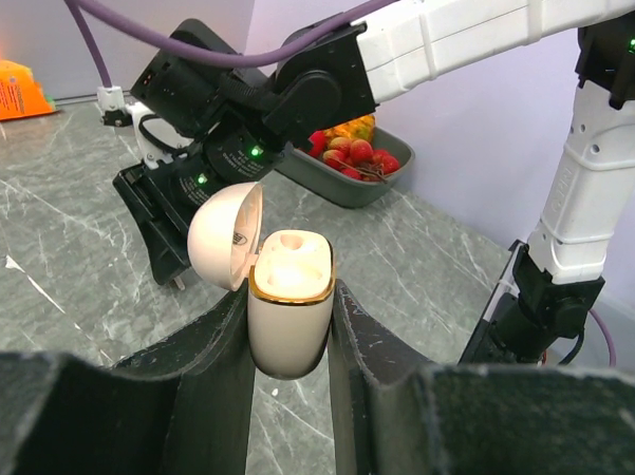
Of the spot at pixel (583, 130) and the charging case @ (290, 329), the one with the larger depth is the spot at pixel (583, 130).
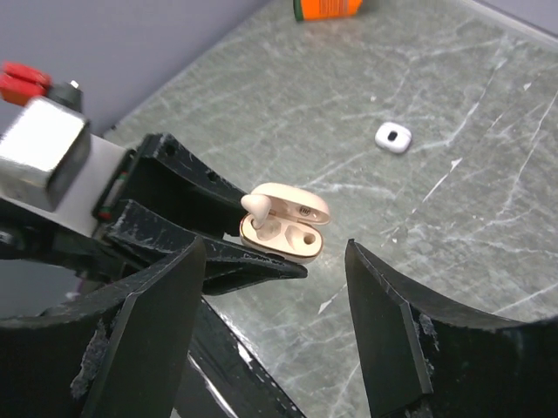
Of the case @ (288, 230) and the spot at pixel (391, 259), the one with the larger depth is the spot at pixel (391, 259).
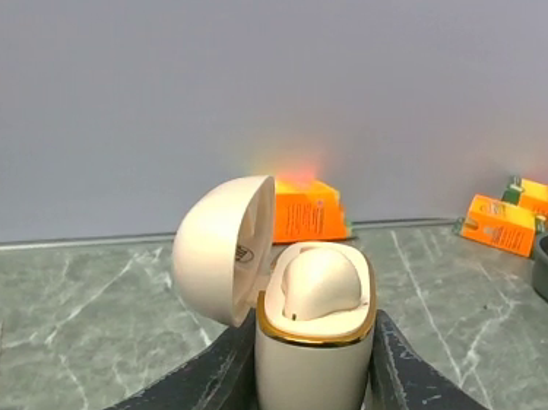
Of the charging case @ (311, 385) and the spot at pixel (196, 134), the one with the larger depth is the spot at pixel (196, 134).
